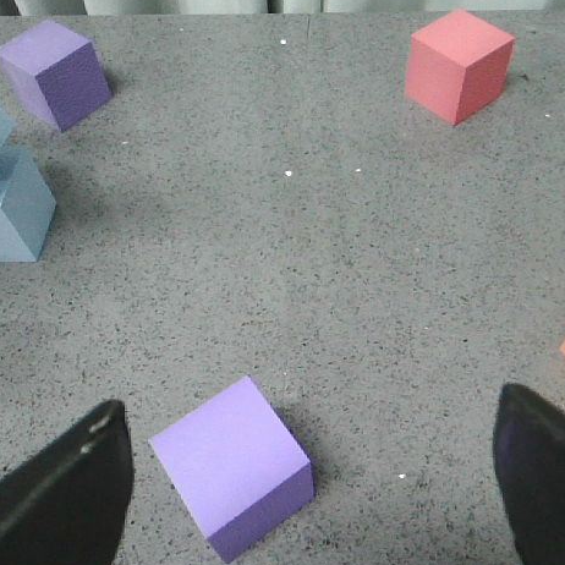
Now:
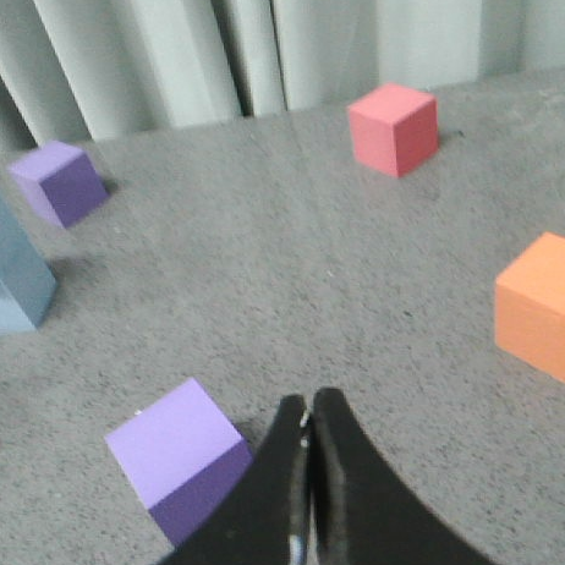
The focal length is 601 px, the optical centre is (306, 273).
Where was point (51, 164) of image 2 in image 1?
[49, 53]
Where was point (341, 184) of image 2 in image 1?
[388, 122]
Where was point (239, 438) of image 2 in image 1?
[305, 458]
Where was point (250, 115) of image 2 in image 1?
[278, 11]
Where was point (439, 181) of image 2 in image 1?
[500, 136]
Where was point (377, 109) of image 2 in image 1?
[447, 43]
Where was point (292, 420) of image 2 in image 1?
on the gripper
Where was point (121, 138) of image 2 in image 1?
[123, 18]
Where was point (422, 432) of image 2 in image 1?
[481, 444]
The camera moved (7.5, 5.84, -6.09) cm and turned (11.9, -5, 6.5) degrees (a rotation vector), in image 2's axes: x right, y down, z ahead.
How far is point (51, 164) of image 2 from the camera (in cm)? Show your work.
In image 1: (49, 53)
Lens distortion: small
Corrected for the turn = (49, 53) rotated by (-11.9, 5, -6.5) degrees = (105, 216)
Shift in x = 105 - 51 = 54 px
Pixels from centre = 105 - 306 = -201 px
Depth = (focal length · move right - pixels from centre · move ahead) / shift = (601 · 7.5 - (-201) · (-6.09)) / 54 = (4507.5 - 1224.09) / 54 = 3283.41 / 54 = 60.8 cm
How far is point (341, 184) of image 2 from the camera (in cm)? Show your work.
In image 1: (388, 122)
Lens distortion: small
Corrected for the turn = (388, 122) rotated by (-11.9, 5, -6.5) degrees = (428, 237)
Shift in x = 428 - 341 = 87 px
Pixels from centre = 428 - 306 = 122 px
Depth = (focal length · move right - pixels from centre · move ahead) / shift = (601 · 7.5 - 122 · (-6.09)) / 87 = (4507.5 - (-742.98)) / 87 = 5250.48 / 87 = 60.4 cm
